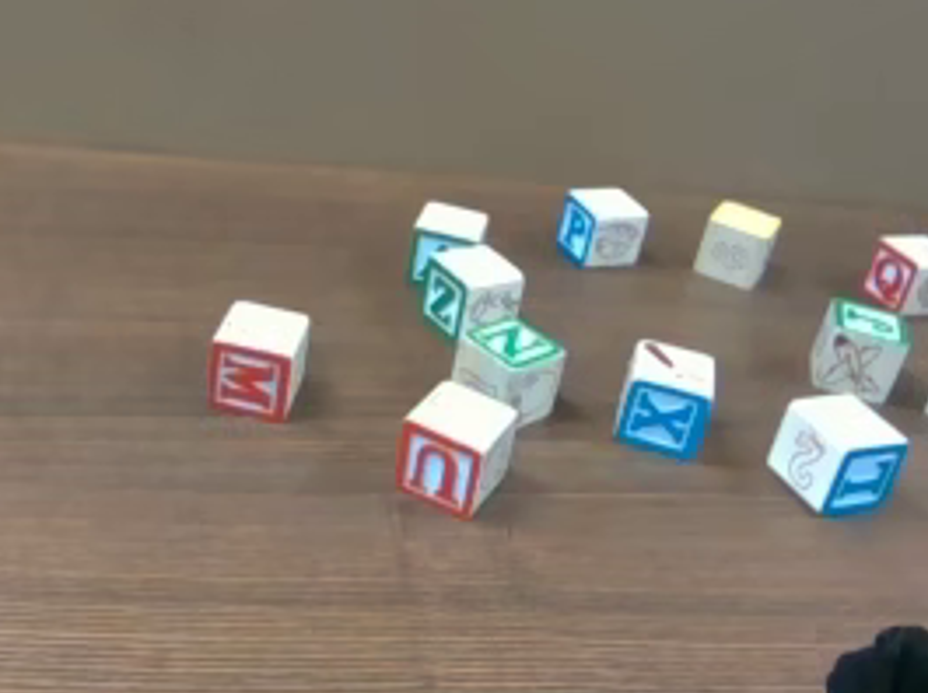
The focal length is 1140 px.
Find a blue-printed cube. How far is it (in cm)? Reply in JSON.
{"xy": [667, 411], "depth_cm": 42.1}
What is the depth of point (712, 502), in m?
0.405
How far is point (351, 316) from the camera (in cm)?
49.1
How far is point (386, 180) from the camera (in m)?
0.624
